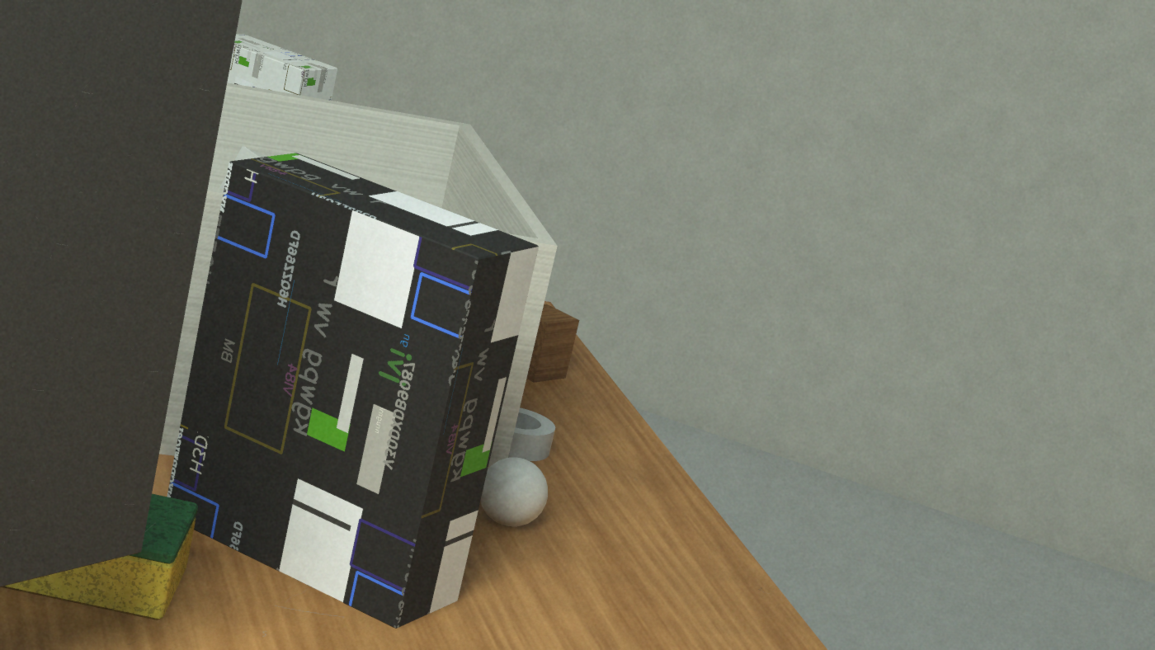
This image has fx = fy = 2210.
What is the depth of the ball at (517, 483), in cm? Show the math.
Physical size ≈ 4.2 cm
Endpoints: (507, 526), (523, 459)
Size in pixels = √((523 - 507)² + (526 - 459)²) = 69 px
Depth = focal length · physical size / size in pixels = 2210 · 4.2 / 69 = 134.5 cm
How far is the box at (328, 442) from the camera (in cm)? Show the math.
Physical size ≈ 22.3 cm
Endpoints: (297, 580), (387, 188)
Size in pixels = √((387 - 297)² + (580 - 188)²) = 402 px
Depth = focal length · physical size / size in pixels = 2210 · 22.3 / 402 = 122.6 cm
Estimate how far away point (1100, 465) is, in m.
4.118
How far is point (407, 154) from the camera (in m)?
1.631
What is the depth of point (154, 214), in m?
0.976
